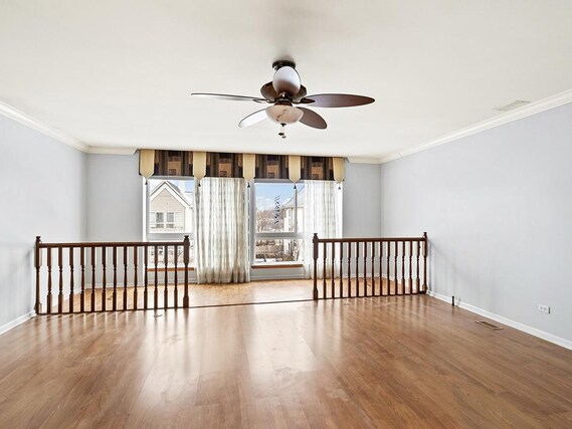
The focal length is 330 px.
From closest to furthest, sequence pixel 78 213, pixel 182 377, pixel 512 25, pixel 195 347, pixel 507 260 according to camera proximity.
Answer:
1. pixel 512 25
2. pixel 182 377
3. pixel 195 347
4. pixel 507 260
5. pixel 78 213

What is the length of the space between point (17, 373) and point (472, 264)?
4990 mm

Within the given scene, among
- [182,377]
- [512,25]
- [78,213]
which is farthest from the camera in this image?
[78,213]

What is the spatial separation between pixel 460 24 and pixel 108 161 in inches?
228

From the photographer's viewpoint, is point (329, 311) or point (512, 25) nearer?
point (512, 25)

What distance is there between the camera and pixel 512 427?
192cm

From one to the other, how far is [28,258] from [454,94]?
5185mm

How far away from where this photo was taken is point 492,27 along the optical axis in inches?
81.9

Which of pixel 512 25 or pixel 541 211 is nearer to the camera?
pixel 512 25

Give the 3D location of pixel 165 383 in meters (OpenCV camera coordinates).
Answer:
(-0.90, 1.26, 2.46)

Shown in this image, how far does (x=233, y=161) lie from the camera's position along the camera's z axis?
6327 millimetres

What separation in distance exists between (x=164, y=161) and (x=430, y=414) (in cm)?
561

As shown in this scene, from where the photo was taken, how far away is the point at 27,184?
158 inches

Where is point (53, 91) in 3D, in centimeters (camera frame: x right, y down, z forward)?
(-226, -119, 321)

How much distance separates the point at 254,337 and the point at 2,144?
341 cm

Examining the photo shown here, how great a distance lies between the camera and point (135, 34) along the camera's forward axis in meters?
2.20

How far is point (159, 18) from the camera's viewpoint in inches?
79.6

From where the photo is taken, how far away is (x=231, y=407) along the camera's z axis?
2146 mm

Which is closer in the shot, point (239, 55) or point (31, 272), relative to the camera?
point (239, 55)

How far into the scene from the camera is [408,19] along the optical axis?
2007 millimetres

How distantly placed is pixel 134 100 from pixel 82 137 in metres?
2.19

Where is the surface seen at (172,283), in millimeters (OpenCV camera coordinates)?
(-2015, 1231, 5830)

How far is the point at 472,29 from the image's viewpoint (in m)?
2.10
